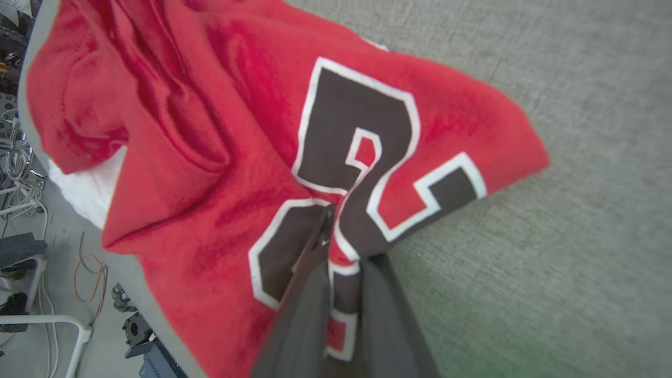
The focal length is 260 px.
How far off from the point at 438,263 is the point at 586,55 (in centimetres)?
7.8

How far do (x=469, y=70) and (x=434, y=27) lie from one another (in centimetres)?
2.1

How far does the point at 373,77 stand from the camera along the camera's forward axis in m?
0.081

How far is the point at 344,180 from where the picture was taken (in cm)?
9.3

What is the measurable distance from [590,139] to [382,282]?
0.240 ft

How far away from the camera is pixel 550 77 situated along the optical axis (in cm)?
7.7

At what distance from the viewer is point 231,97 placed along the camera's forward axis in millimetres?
98

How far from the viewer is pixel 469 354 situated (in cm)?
8.3

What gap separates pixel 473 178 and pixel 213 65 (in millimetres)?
99

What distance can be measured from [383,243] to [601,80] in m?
0.080

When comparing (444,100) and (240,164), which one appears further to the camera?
(240,164)

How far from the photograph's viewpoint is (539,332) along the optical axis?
0.075 meters

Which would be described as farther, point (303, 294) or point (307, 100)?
point (307, 100)

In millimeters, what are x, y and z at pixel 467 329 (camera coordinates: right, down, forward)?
(44, 47, 84)

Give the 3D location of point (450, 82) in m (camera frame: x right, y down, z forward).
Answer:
(0.033, -0.030, 0.072)

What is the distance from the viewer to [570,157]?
73 mm

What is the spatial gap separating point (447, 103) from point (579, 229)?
0.174ft

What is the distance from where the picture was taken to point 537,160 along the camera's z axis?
0.066m

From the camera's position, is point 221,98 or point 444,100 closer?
point 444,100

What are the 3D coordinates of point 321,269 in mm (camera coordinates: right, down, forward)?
(-4, 23, 71)

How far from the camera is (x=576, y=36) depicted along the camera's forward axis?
2.93 inches
